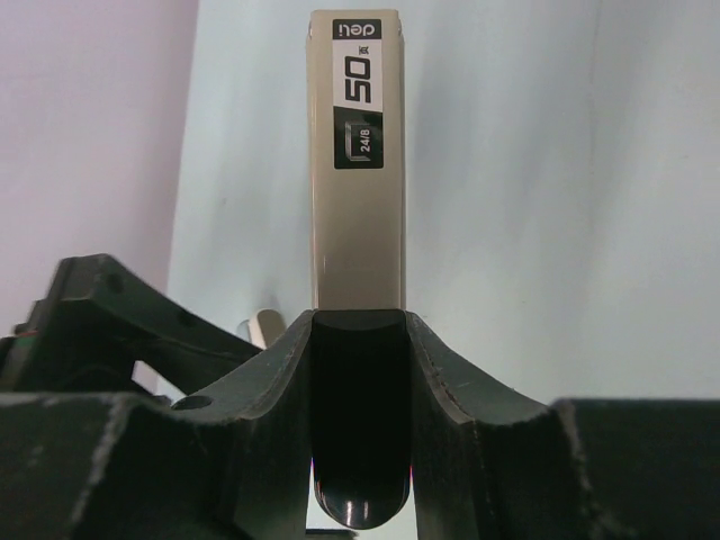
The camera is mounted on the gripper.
> Give the 3D distance separating pixel [161, 288] and pixel [414, 372]. Answer in a sentence.
The real-world distance between pixel [161, 288] and pixel [414, 372] is approximately 53 cm.
> Which is farther away in this picture, pixel [280, 189] or pixel [414, 372]? Answer in a sentence.
Between pixel [280, 189] and pixel [414, 372], the greater distance from the camera belongs to pixel [280, 189].
> Which one is closer up, pixel [440, 342] or pixel [224, 95]? Answer in a sentence.
Of pixel [440, 342] and pixel [224, 95], the one in front from the camera's view is pixel [440, 342].
> distance from camera to pixel [300, 90]? Answer in a sentence.
Pixel [300, 90] appears at a camera distance of 38 cm.
> Identify whichever of pixel [32, 216] and pixel [161, 288] lies farther from the camera. Answer in a sentence.
Between pixel [32, 216] and pixel [161, 288], the more distant from the lens is pixel [161, 288].
> how far apart pixel [32, 216] and pixel [440, 342]
Answer in a sentence.
The distance from pixel [32, 216] to pixel [440, 342] is 50 cm.
